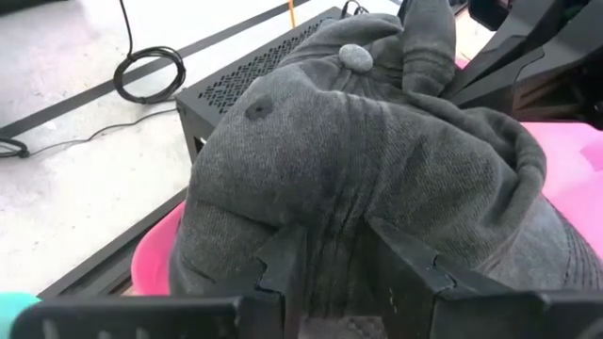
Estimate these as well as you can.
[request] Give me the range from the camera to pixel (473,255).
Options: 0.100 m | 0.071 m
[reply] 0.100 m
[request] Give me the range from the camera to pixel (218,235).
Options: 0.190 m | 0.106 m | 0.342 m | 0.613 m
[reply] 0.106 m
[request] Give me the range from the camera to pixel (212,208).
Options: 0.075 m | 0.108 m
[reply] 0.108 m
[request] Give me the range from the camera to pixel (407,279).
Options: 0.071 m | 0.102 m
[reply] 0.071 m
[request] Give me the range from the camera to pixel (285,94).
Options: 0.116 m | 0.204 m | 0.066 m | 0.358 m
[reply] 0.116 m
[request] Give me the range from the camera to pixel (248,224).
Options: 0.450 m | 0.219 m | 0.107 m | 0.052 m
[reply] 0.107 m
